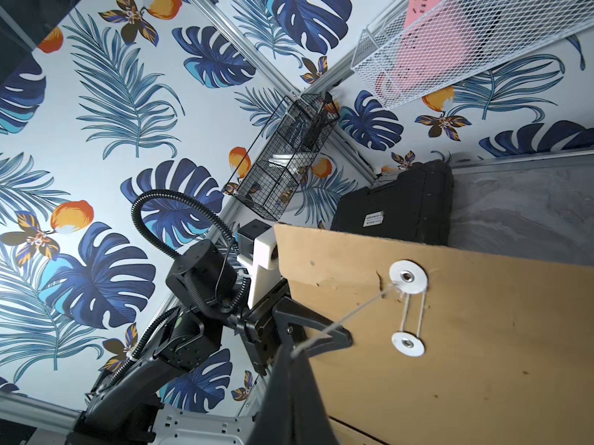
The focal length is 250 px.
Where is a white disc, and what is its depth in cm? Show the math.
Pixel: (407, 275)
Edge pixels: (401, 290), (416, 264)
Size in pixels = sqrt((416 - 401)**2 + (290 - 264)**2) = 30 px
Physical size ~ 2.2 cm
Distance = focal length * physical size / size in pixels = 250 * 2.2 / 30 = 18.3 cm
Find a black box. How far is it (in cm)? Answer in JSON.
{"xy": [405, 209], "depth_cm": 63.2}
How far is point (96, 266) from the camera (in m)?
0.63
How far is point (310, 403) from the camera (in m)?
0.07
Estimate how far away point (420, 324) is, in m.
0.18
